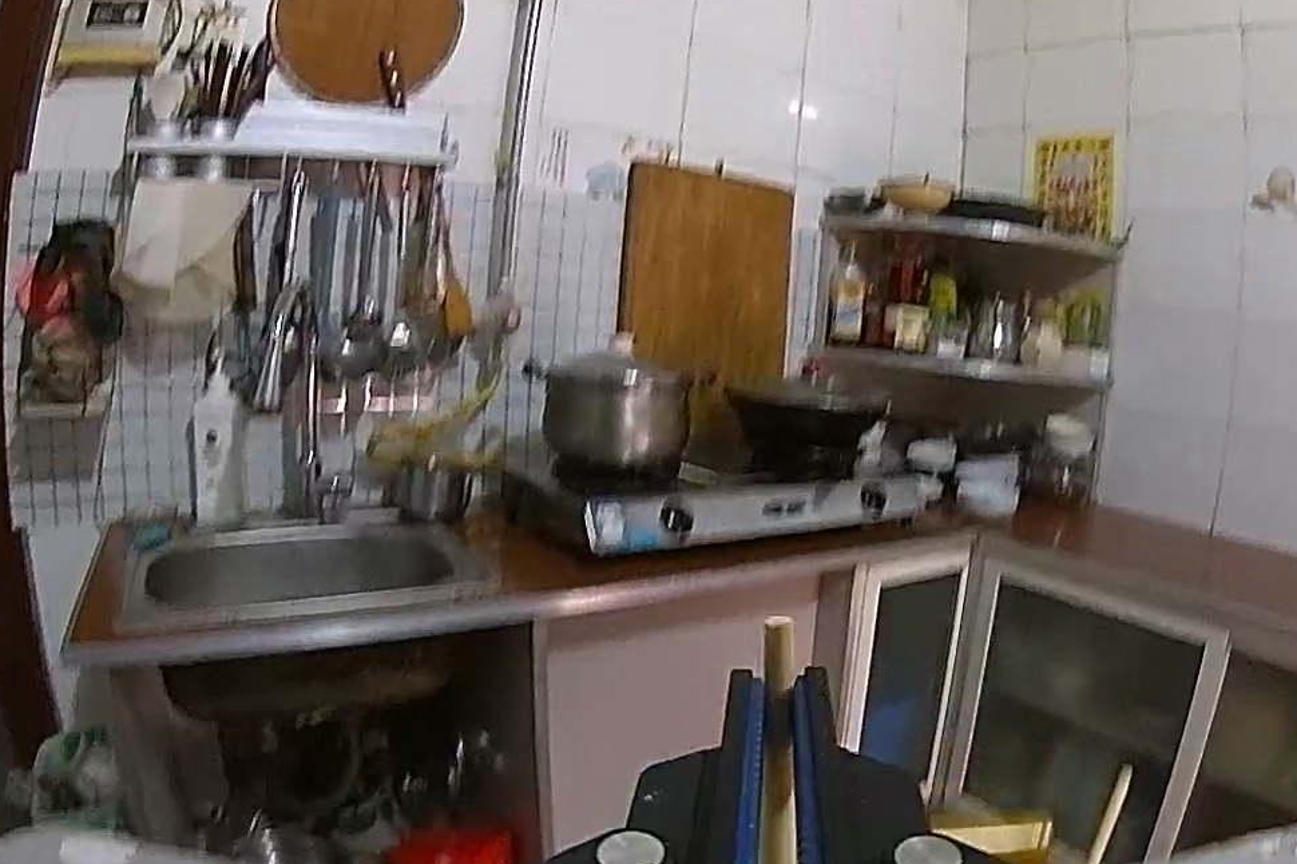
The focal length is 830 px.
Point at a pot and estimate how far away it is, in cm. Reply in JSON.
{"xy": [615, 409], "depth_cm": 126.9}
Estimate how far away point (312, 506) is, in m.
1.248
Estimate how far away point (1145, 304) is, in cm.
184.0
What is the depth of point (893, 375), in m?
2.115
